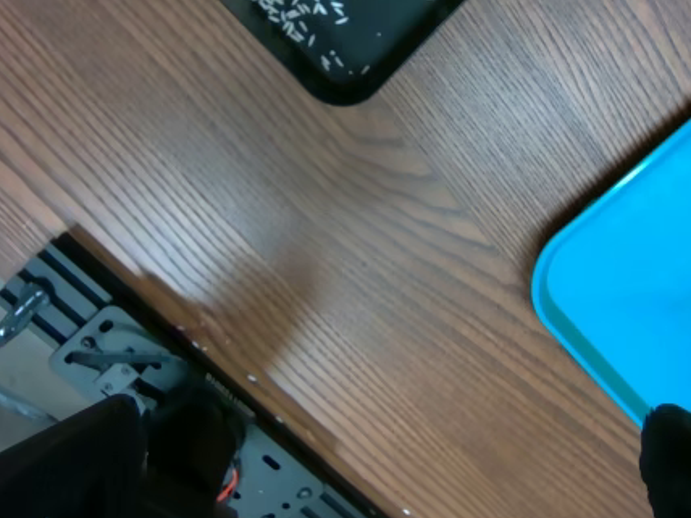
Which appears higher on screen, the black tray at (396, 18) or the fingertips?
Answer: the black tray at (396, 18)
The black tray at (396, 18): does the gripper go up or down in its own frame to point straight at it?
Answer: up
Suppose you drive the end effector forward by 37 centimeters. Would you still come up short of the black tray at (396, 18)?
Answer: no
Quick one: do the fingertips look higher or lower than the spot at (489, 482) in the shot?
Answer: higher
